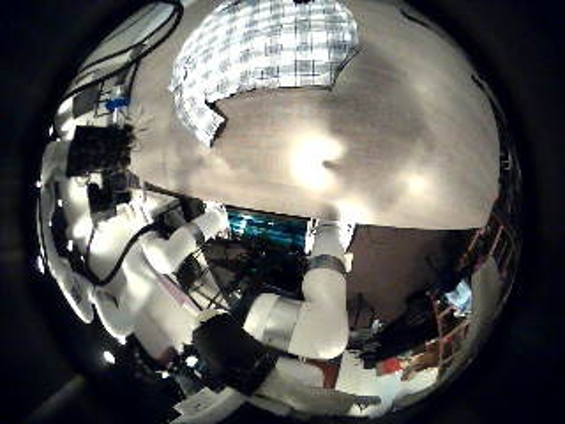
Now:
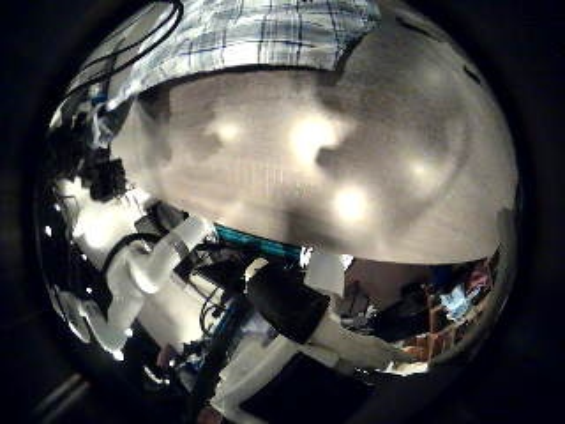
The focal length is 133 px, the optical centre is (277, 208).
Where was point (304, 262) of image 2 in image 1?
[309, 247]
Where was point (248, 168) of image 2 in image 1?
[270, 157]
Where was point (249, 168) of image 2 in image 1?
[271, 157]
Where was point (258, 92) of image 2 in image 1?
[280, 110]
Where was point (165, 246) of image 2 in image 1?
[183, 233]
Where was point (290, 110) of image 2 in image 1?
[298, 121]
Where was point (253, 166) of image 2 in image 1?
[274, 156]
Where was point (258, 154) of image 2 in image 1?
[278, 147]
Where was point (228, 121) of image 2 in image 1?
[259, 126]
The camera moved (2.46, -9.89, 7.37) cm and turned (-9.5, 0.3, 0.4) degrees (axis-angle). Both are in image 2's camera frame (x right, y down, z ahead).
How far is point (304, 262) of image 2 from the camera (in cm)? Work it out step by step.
Match in image 1: (309, 247)
Lens distortion: small
Corrected for the turn = (309, 247) rotated by (9.5, -0.3, -0.4) degrees = (307, 224)
Parallax in y = 224 − 262 = -38 px
Pixels from centre = 224 − 208 = 16 px
Depth = (focal length × move down − pixels from centre × move ahead) / parallax = (133 × (-9.89) − 16 × 7.37) / (-38) = (-1315.37 − 117.92) / (-38) = -1433.29 / (-38) = 37.7 cm
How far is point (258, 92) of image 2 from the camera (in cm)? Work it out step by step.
Match in image 1: (280, 110)
Lens distortion: too large to triangulate
Estimated depth ≈ 12.2 cm
